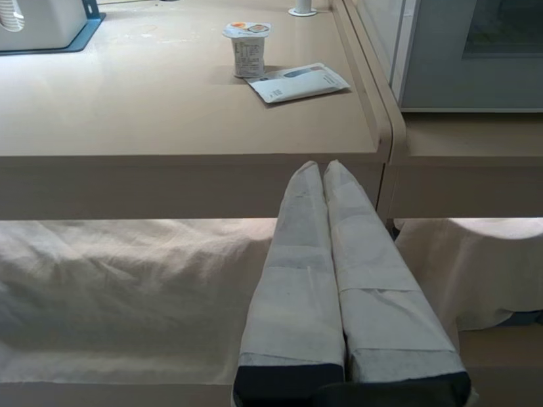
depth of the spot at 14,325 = 833 millimetres
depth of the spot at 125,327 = 816 millimetres
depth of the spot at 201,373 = 810 millimetres
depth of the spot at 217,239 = 778 millimetres
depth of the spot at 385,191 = 510 millimetres
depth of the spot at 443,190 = 501 millimetres
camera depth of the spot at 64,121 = 527 millimetres
